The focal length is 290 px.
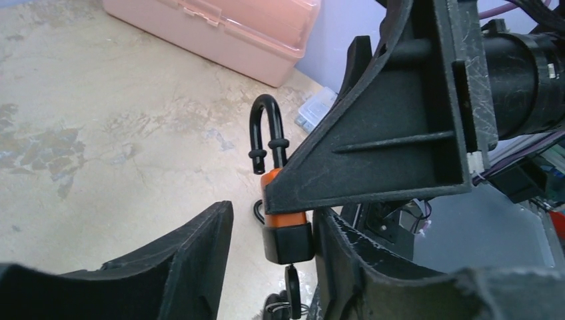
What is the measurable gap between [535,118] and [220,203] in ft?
0.54

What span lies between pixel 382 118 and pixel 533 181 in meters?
0.88

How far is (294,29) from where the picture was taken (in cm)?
56.2

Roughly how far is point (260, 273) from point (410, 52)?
1.232ft

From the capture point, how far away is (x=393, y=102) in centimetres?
12.6

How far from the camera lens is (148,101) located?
51.2cm

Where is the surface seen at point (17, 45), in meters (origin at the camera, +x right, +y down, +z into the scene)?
(-0.442, -0.191, 0.470)

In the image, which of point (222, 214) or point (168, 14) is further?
point (168, 14)

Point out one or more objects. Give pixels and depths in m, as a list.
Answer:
- key (292, 283): 0.134 m

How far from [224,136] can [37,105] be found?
0.926 ft

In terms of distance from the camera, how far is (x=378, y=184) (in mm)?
124

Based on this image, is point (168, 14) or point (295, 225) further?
point (168, 14)

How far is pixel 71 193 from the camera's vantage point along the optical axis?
1.234ft

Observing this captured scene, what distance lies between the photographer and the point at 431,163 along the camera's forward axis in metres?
0.12

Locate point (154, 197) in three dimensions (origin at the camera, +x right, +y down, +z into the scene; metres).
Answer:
(-0.193, 0.052, 0.419)

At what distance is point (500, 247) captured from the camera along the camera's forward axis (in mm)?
673

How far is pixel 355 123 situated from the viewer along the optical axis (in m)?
0.13

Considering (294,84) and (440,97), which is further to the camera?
(294,84)
